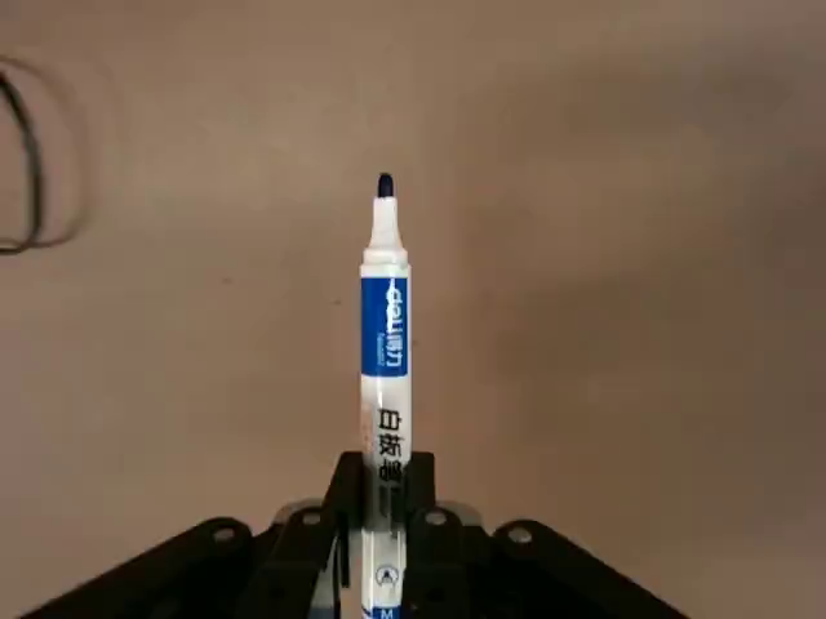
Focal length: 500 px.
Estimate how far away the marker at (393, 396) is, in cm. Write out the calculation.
Actual size: about 1.4 cm
Opposite edges: (362, 396), (411, 396)
Size in the image = 411 - 362 = 49 px
Distance = focal length * actual size / size in the image = 500 * 1.4 / 49 = 14.3 cm
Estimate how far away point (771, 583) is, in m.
0.261
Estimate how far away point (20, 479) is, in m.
0.302
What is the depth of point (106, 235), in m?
0.244
